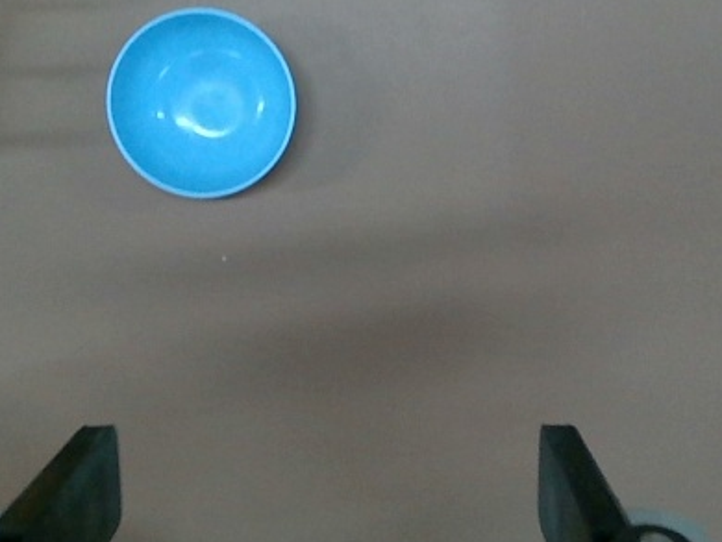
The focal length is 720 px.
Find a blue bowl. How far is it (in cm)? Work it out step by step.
Position in the image: (199, 87)
Endpoints: (134, 36), (269, 170)
Size in pixels = √((269 − 134)² + (170 − 36)²) = 190 px
Real size ≈ 13.5 cm
Depth = focal length × real size / size in pixels = 720 × 13.5 / 190 = 51.2 cm
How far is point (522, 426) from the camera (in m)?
0.596
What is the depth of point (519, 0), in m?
0.561
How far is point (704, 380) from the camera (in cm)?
59.7
